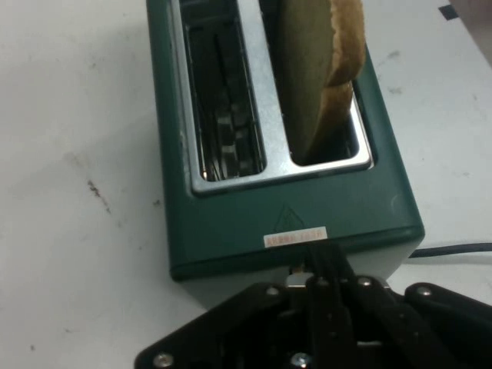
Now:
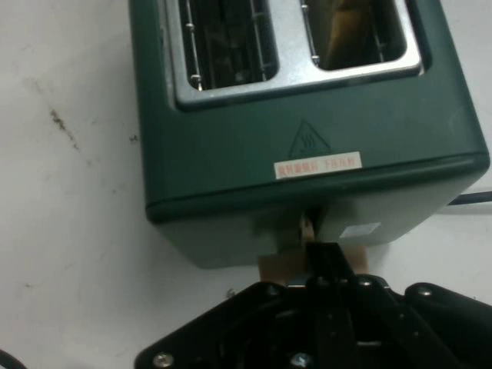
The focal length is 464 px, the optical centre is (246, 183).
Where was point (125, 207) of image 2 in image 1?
[149, 262]
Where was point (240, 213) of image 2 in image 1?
[239, 273]
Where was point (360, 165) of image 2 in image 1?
[326, 237]
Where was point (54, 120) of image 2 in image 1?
[91, 188]
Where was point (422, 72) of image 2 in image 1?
[372, 166]
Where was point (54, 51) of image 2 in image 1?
[90, 131]
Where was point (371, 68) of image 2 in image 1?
[333, 163]
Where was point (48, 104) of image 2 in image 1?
[86, 175]
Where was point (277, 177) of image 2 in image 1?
[266, 246]
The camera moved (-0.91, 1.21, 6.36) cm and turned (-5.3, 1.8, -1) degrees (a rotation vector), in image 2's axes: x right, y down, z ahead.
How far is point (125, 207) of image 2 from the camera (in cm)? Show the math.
Match in image 1: (149, 262)
Lens distortion: small
Without the rotation = (149, 262) rotated by (5.3, -1.8, 1) degrees = (134, 217)
Disparity in y = 217 − 207 = 10 px
Pixels from centre = 217 − 183 = 34 px
Depth = (focal length × move down − pixels from centre × move ahead) / disparity = (464 × 1.21 − 34 × 6.36) / 10 = (561.44 − 216.24) / 10 = 345.2 / 10 = 34.5 cm
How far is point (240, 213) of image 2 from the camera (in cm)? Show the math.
Match in image 1: (239, 273)
Lens distortion: small
Without the rotation = (239, 273) rotated by (5.3, -1.8, 1) degrees = (223, 229)
Disparity in x = 223 − 240 = -17 px
Pixels from centre = 223 − 246 = -23 px
Depth = (focal length × move right − pixels from centre × move ahead) / disparity = (464 × (-0.91) − (-23) × 6.36) / (-17) = (-422.24 − (-146.28)) / (-17) = -275.96 / (-17) = 16.2 cm
